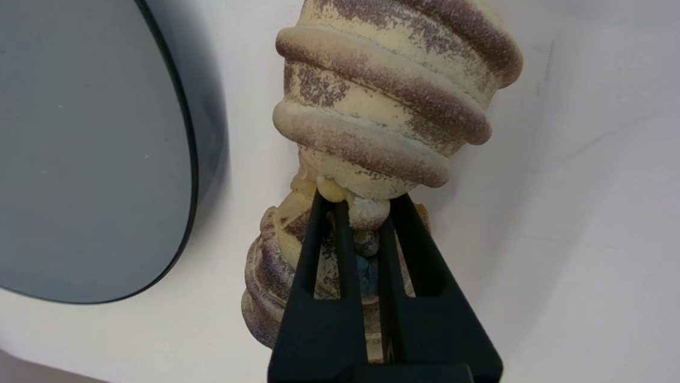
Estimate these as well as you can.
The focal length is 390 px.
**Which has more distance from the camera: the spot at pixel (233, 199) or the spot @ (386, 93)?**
The spot at pixel (233, 199) lies farther out.

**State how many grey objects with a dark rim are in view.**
There is one grey object with a dark rim.

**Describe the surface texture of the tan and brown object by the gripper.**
It has raised, rounded ridges running across it, with mottled brown patches on a tan surface.

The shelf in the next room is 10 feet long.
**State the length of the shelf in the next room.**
The shelf in the next room is 10 feet long.

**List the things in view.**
Ridged tan and brown object, grey dark-rimmed plate, black gripper, white surface

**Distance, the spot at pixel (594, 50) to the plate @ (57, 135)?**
roughly 21.9 centimetres

